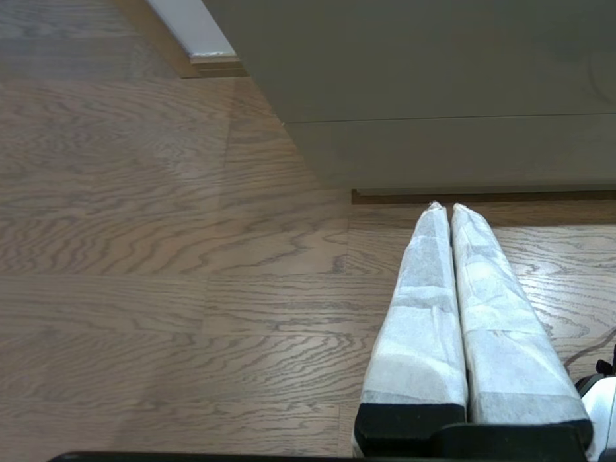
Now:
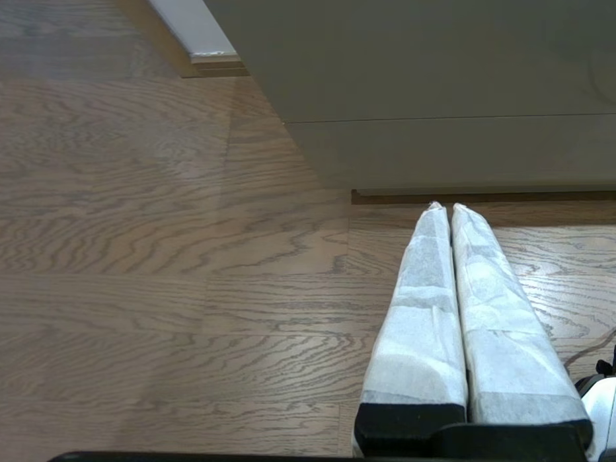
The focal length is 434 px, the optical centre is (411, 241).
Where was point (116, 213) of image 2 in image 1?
[116, 213]
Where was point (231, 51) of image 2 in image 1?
[230, 52]
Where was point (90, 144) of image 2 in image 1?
[90, 145]
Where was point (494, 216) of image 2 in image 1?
[494, 216]
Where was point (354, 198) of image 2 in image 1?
[354, 198]
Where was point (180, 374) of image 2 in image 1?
[180, 374]
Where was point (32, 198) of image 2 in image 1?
[32, 199]
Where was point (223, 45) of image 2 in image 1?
[222, 46]
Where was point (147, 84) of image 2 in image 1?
[146, 85]
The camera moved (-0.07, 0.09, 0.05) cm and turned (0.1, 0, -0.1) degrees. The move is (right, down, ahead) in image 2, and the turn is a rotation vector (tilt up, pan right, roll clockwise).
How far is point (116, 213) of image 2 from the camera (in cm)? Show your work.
Match in image 1: (116, 213)
Lens distortion: small
With the camera's turn undone = (116, 213) rotated by (-0.1, 0, 0.1) degrees = (116, 213)
Parallax in x = 116 - 116 = 0 px, too small to triangulate
Estimated depth: about 99.3 cm
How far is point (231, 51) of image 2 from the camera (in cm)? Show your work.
Match in image 1: (230, 52)
Lens distortion: small
With the camera's turn undone = (230, 52) rotated by (-0.1, 0, 0.1) degrees = (230, 53)
Parallax in y = 53 - 51 = 2 px, too small to triangulate
Estimated depth: about 104.9 cm
